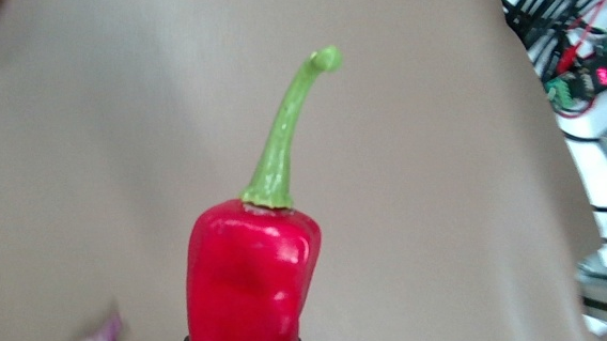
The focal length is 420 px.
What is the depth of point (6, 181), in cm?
37.3
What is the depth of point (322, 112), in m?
0.396
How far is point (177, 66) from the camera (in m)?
0.384
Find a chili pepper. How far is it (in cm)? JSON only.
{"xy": [254, 247], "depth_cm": 11.0}
